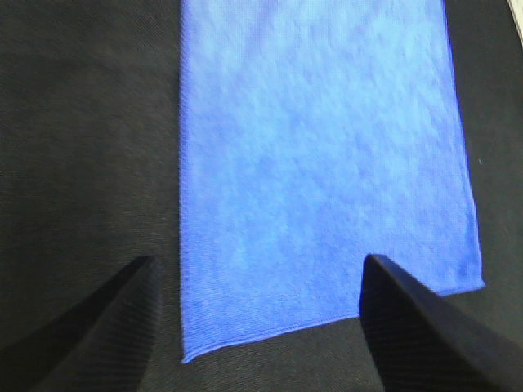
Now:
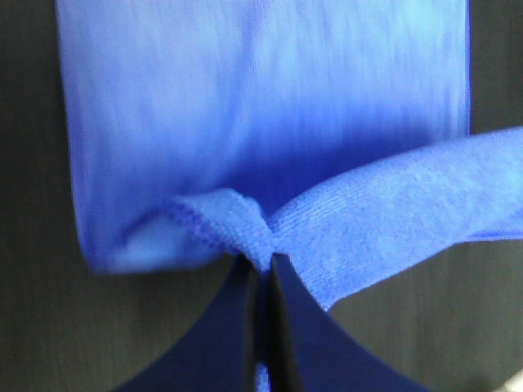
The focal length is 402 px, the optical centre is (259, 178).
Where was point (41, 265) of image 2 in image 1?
[158, 183]
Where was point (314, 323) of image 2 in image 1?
on the gripper
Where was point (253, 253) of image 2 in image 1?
moved
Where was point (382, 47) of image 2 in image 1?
[377, 68]
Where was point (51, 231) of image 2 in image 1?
[165, 163]
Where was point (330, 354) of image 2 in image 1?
on the gripper
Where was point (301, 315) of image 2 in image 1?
on the gripper
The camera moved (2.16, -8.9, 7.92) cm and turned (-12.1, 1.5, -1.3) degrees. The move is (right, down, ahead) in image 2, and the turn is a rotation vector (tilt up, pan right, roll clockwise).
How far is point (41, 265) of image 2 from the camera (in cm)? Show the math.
Match in image 1: (158, 183)
Lens distortion: small
With the camera's turn undone = (158, 183) rotated by (12.1, -1.5, 1.3) degrees = (145, 94)
Disparity in y = 94 - 265 = -171 px
Pixels from centre = 94 - 178 = -84 px
Depth = (focal length × move down - pixels from centre × move ahead) / disparity = (402 × (-8.9) - (-84) × 7.92) / (-171) = (-3577.8 - (-665.28)) / (-171) = -2912.52 / (-171) = 17.0 cm
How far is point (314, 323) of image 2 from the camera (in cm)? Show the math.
Match in image 1: it moves with the camera, so can't triangulate
Depth ≈ 8.1 cm
